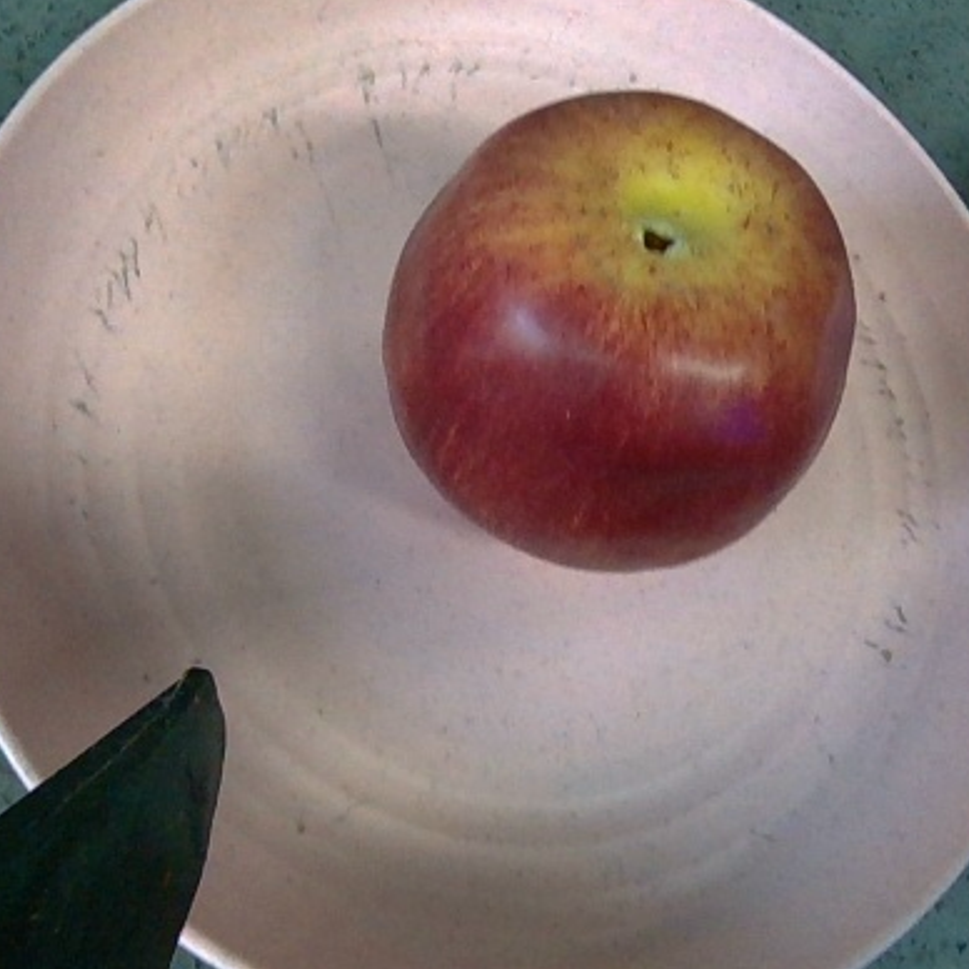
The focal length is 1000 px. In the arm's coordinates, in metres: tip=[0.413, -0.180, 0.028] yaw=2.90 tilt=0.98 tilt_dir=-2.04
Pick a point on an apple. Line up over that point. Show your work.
Apple: at (613, 328)
Spot straight below the gripper: (401, 813)
Error right in the picture ≈ 0.008 m
Error up in the picture ≈ 0.059 m
Picture right, in the arm's axes = (cos(yaw), sin(yaw)) = (cos(2.90), sin(2.90)) = (-0.971, 0.239)
Picture up, in the arm's axes = (-sin(yaw), cos(yaw)) = (-0.239, -0.971)
Move = error right × picture right + error up × picture up = 0.008 × (-0.971, 0.239) + 0.059 × (-0.239, -0.971) = (-0.022, -0.055) m
Target = tip + move = (0.413, -0.180) + (-0.022, -0.055) = (0.391, -0.235) m
Length of the move = √((-0.022)² + (-0.055)²) = 0.059 m
Lined up to begin with (within 0.02 m)? 0.059 ≥ 0.02, so no
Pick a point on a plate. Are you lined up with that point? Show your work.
Plate: at (178, 393)
Spot straight below the gripper: (401, 813)
Error right in the picture ≈ -0.050 m
Error up in the picture ≈ 0.074 m
Picture right, in the arm's axes = (cos(yaw), sin(yaw)) = (cos(2.90), sin(2.90)) = (-0.971, 0.239)
Picture up, in the arm's axes = (-sin(yaw), cos(yaw)) = (-0.239, -0.971)
Move = error right × picture right + error up × picture up = -0.050 × (-0.971, 0.239) + 0.074 × (-0.239, -0.971) = (0.031, -0.084) m
Target = tip + move = (0.413, -0.180) + (0.031, -0.084) = (0.444, -0.264) m
Length of the move = √(0.031² + (-0.084)²) = 0.090 m
Lined up (within 0.02 m)? 0.090 ≥ 0.02, so no
